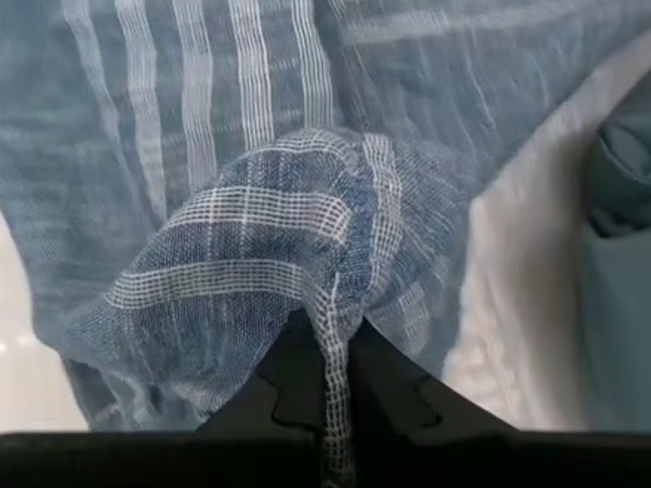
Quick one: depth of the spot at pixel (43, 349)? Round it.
0.21 metres
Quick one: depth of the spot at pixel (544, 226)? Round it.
0.22 metres
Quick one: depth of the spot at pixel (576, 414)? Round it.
0.22 metres
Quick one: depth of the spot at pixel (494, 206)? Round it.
0.23 metres
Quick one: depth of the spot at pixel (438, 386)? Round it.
0.07 metres
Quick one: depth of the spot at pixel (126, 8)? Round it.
0.21 metres
